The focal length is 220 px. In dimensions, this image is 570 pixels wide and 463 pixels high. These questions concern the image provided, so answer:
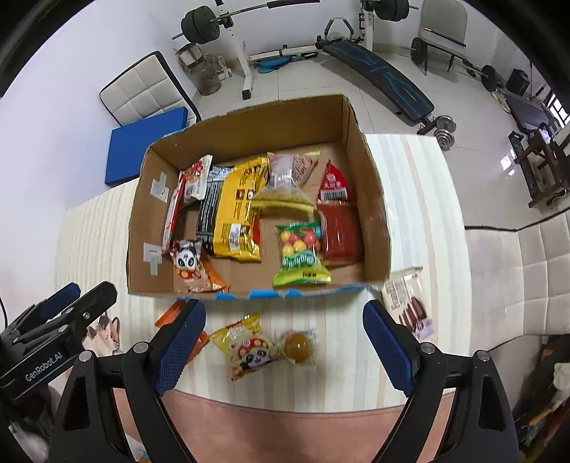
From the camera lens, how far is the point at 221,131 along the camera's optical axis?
307mm

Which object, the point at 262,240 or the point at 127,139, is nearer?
the point at 262,240

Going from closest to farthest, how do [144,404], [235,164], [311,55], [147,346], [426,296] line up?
[144,404], [147,346], [426,296], [235,164], [311,55]

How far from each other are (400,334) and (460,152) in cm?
156.6

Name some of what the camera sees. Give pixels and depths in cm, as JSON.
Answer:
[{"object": "round wrapped sweet", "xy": [298, 347], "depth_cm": 27.8}, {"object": "open cardboard box", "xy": [374, 199], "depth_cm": 22.9}, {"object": "orange pack", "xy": [171, 313], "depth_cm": 32.1}, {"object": "green candy bag", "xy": [301, 254], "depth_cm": 28.4}, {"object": "long yellow pack", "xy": [237, 213], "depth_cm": 31.7}, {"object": "yellow panda pack", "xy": [248, 347], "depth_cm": 28.8}]

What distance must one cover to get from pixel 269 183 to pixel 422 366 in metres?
0.270

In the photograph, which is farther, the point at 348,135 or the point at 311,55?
the point at 311,55

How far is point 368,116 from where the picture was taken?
1175 mm

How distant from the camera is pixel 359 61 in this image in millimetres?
1066

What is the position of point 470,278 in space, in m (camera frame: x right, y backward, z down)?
(0.308, -0.260, 0.060)

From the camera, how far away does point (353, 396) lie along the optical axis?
26.4 cm

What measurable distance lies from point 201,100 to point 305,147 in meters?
1.792

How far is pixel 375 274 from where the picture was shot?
0.780ft

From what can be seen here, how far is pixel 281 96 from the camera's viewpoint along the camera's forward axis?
1358mm

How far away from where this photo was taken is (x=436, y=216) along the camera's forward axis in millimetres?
294

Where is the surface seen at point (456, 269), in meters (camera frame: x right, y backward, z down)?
(0.278, -0.270, 0.043)

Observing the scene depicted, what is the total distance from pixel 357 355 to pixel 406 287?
0.401 ft

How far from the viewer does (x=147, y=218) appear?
1.027ft
